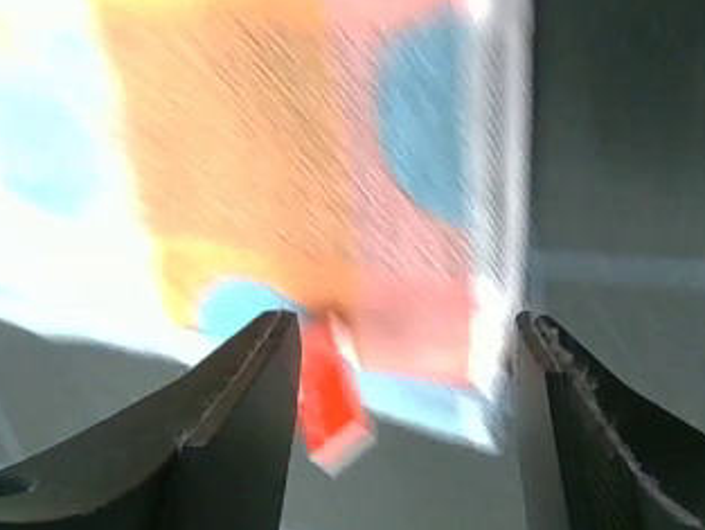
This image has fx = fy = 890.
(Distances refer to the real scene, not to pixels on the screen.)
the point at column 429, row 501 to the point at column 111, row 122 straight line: 0.132 meters
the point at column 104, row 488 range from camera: 0.075 meters
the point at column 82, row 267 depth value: 0.254 meters
